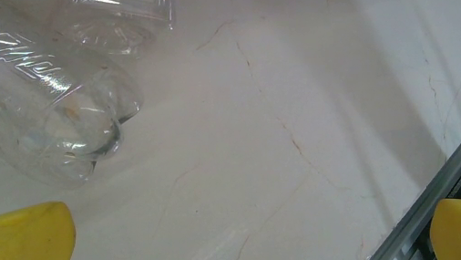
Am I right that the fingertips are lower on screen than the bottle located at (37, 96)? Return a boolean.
true
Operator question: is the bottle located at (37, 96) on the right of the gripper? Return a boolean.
false
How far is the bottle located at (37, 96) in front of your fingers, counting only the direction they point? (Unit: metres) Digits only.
0.06
